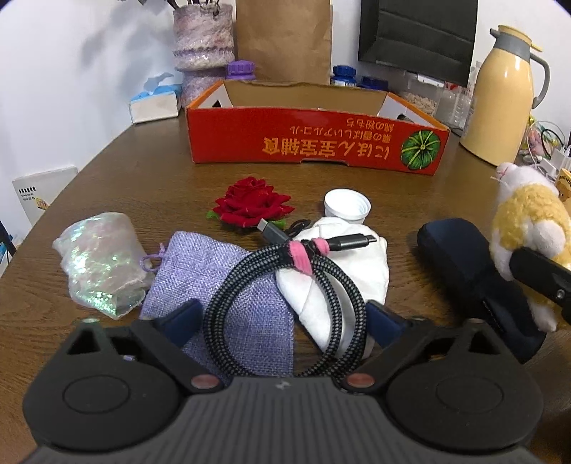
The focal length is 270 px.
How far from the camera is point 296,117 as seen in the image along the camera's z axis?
0.267 metres

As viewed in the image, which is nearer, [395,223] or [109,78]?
[395,223]

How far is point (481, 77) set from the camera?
0.350m

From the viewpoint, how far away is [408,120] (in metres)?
0.371

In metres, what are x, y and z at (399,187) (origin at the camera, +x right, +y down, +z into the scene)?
(0.135, -0.059, 0.288)

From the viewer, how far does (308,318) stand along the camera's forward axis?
143 mm

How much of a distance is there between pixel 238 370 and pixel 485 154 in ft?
1.866

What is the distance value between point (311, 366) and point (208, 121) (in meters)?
0.257

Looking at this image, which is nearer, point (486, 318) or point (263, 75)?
point (486, 318)

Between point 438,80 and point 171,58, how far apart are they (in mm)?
634

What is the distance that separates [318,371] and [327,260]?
0.064m

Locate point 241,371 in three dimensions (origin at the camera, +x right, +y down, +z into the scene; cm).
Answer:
(-2.1, 6.6, 11.9)

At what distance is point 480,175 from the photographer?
358 millimetres

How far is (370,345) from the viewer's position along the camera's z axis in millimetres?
131

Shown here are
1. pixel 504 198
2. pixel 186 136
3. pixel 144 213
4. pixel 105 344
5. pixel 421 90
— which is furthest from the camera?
pixel 421 90

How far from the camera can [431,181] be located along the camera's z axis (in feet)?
1.020

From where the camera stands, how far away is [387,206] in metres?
0.256

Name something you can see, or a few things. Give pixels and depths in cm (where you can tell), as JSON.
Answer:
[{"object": "coiled braided cable", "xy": [285, 306]}, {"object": "red fabric rose", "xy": [253, 203], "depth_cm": 19.7}, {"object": "crumpled white cloth", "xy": [365, 270], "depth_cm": 16.5}, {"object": "red cardboard box", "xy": [314, 139], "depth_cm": 28.7}, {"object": "cup", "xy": [347, 207], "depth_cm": 22.1}, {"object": "purple cloth pouch", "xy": [199, 271], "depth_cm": 16.2}]
